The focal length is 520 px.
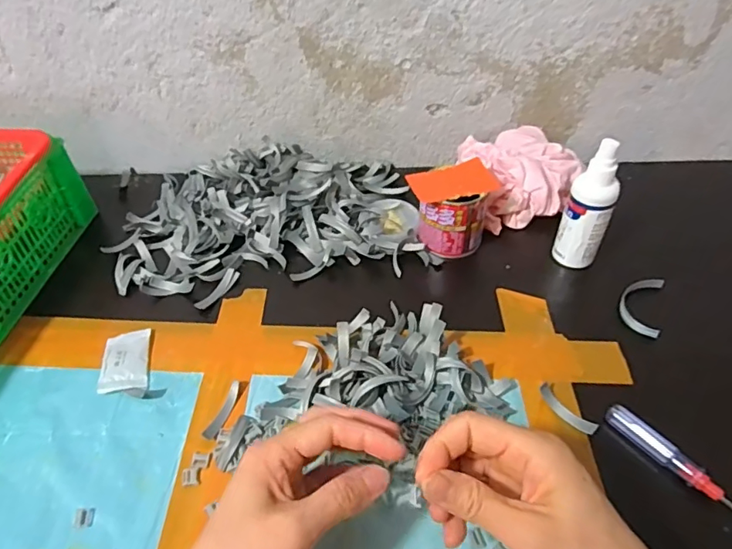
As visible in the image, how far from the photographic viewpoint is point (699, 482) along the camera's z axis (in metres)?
0.363

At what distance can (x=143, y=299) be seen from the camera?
507 mm

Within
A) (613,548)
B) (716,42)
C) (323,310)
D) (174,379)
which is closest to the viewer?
(613,548)

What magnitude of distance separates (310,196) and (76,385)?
0.959 ft

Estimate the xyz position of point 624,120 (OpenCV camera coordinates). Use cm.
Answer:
(29.7, -17.7, 61.3)

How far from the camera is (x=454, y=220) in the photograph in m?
0.500

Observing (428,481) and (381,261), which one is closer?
(428,481)

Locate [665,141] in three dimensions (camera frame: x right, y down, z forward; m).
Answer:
(0.352, -0.157, 0.630)

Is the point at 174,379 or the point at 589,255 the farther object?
the point at 589,255

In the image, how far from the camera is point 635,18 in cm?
53.6

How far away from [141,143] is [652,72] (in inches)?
23.63

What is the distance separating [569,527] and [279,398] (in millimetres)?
234

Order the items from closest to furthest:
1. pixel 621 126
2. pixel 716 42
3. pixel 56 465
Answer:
1. pixel 56 465
2. pixel 716 42
3. pixel 621 126

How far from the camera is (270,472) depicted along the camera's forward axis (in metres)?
0.276

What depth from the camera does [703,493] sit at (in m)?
0.360

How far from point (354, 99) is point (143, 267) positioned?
0.992 ft

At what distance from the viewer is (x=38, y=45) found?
554 mm

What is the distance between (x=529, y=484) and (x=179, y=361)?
310mm

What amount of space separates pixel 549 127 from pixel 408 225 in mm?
219

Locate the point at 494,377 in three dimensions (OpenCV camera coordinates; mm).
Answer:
(106, 86, 435)

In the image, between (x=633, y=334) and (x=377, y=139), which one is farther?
(x=377, y=139)

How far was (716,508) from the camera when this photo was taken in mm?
358

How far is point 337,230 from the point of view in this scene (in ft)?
1.801
